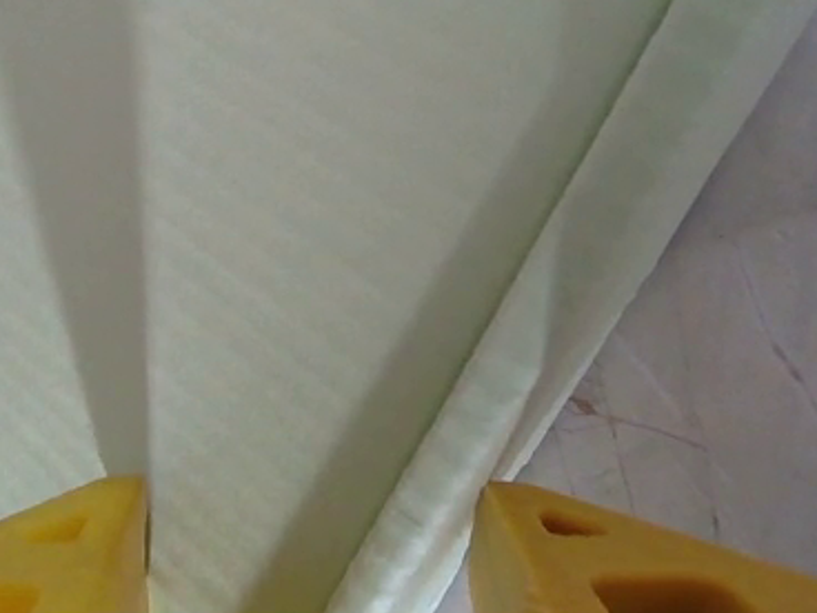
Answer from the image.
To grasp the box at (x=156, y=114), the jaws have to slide left.
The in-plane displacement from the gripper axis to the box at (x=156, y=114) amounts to 1.5 centimeters to the left and 4.3 centimeters up.
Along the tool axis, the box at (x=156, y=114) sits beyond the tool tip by 1.2 centimeters.
